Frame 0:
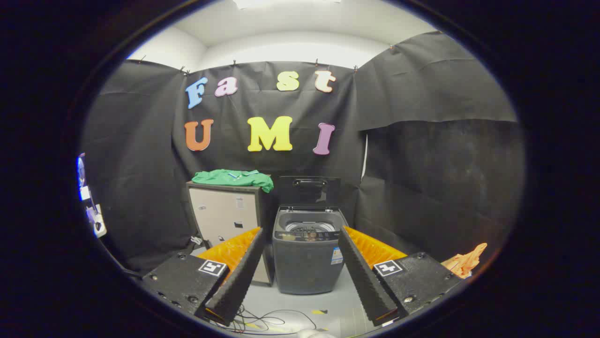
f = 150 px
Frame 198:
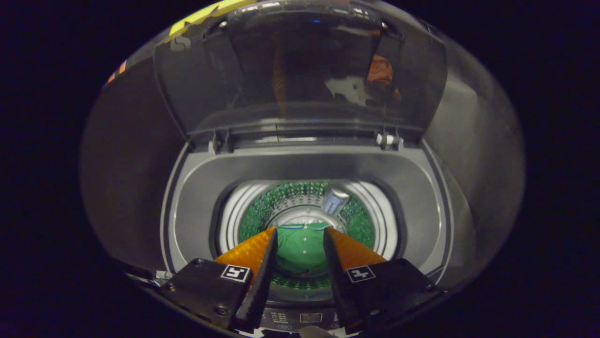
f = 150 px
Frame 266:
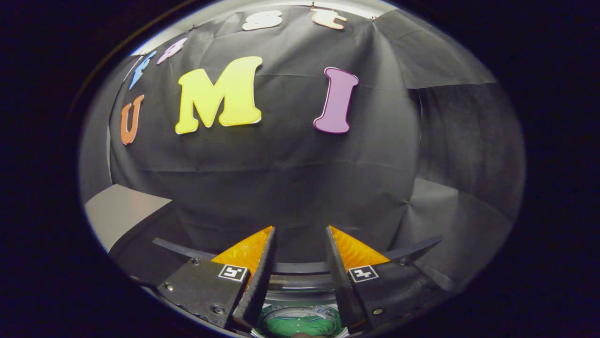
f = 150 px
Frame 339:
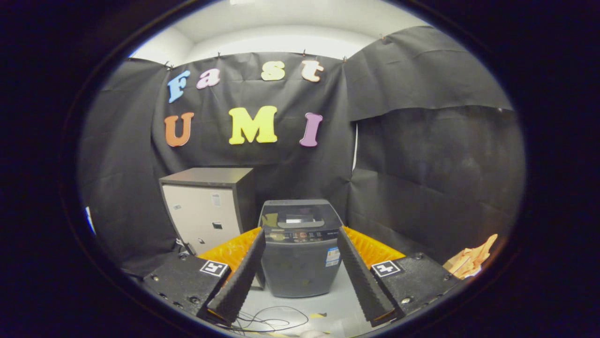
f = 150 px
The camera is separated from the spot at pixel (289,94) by 82 cm.
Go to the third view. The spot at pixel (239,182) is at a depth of 51 cm.
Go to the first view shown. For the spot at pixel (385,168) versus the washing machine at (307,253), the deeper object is the spot at pixel (385,168).
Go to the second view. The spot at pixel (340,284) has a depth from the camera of 6 cm.
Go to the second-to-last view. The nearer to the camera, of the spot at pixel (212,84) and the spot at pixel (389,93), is the spot at pixel (212,84).
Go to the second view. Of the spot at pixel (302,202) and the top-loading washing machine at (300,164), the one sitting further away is the spot at pixel (302,202).
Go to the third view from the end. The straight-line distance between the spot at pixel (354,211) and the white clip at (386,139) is 13 cm.
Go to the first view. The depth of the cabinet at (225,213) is 64 cm.
